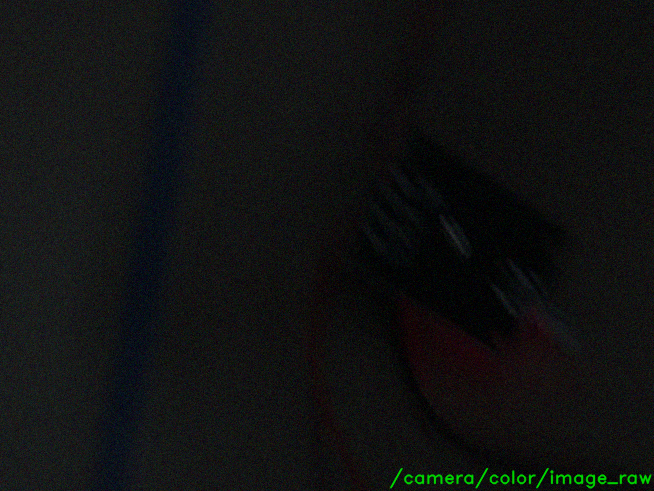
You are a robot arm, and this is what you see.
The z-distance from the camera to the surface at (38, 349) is 30.1 centimeters.
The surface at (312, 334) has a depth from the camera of 30.7 centimeters.
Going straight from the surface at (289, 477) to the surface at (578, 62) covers 13.2 centimeters.
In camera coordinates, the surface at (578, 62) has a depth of 31.2 centimeters.
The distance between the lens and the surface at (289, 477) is 30.8 centimeters.
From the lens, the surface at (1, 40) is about 29.6 centimeters away.
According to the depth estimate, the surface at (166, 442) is 30.5 centimeters from the camera.
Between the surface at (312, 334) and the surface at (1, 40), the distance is 11.3 centimeters.
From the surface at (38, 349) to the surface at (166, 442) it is 4.3 centimeters.
